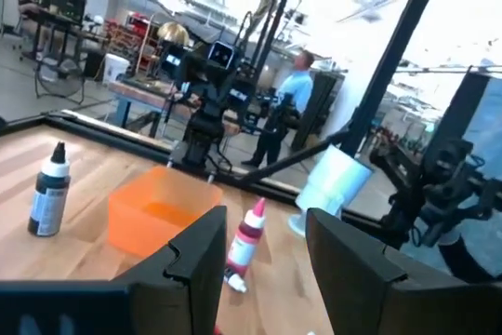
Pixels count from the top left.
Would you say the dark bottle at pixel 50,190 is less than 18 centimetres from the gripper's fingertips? No
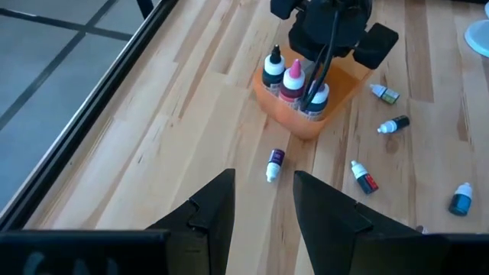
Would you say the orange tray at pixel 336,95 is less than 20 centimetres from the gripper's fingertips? No
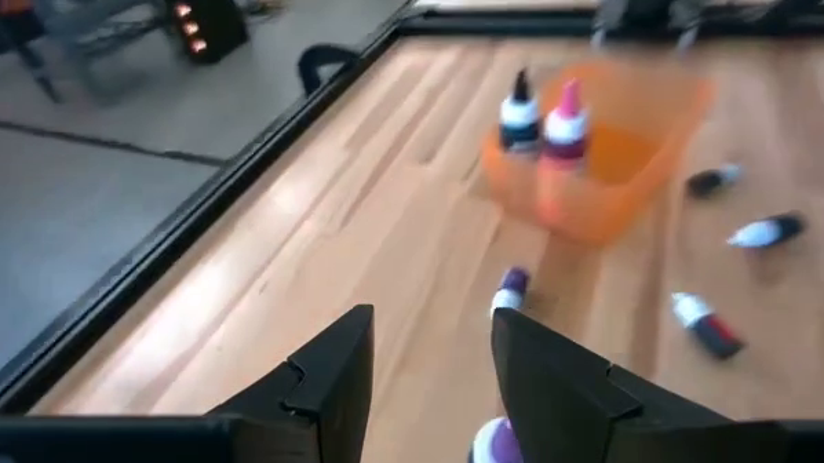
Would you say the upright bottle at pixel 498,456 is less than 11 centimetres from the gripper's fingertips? Yes
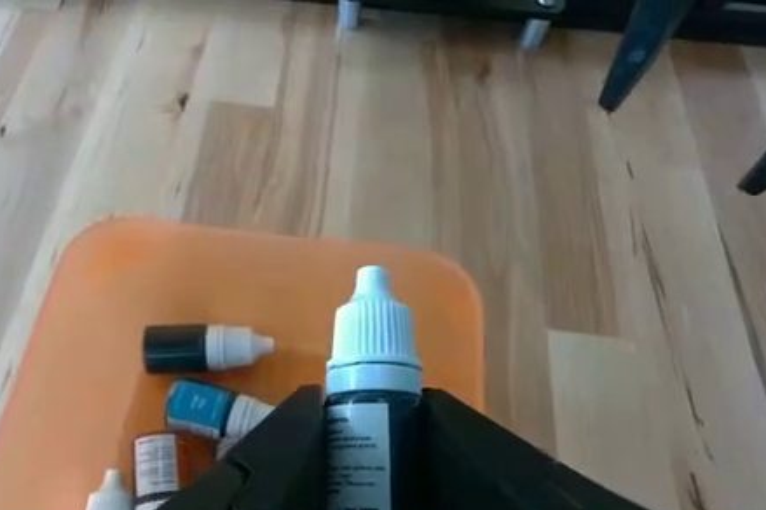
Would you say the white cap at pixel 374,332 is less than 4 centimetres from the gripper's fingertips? Yes
